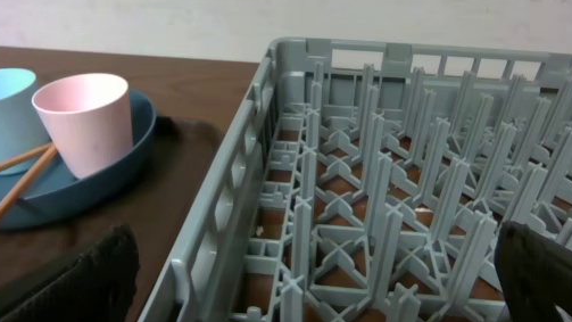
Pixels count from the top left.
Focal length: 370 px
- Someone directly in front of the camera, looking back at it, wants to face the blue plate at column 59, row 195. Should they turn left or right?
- right
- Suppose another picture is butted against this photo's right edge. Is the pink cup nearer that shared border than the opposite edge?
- no
